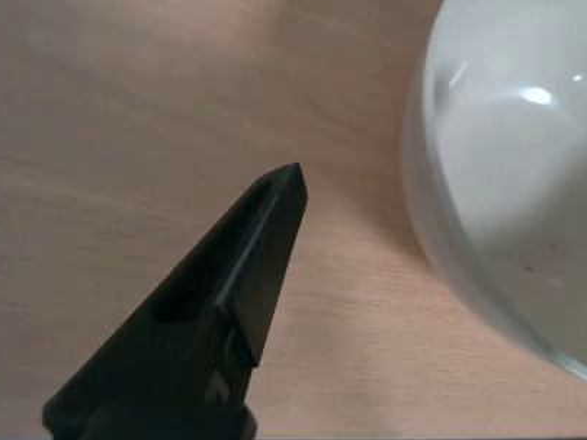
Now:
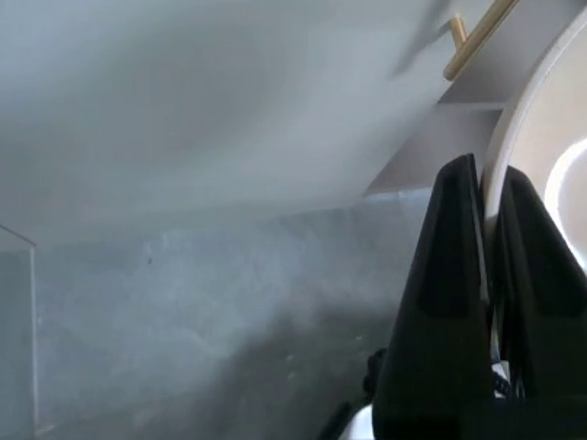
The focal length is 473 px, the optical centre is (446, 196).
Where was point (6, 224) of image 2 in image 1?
out of view
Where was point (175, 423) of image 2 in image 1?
out of view
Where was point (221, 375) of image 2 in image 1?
out of view
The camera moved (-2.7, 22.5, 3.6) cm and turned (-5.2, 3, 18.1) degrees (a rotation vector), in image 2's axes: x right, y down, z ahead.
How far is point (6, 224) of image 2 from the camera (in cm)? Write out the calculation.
In image 1: out of view, so can't triangulate
Depth by eye ~ 45.9 cm
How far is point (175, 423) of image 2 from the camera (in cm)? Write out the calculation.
In image 1: out of view, so can't triangulate
Depth by eye ~ 64.8 cm
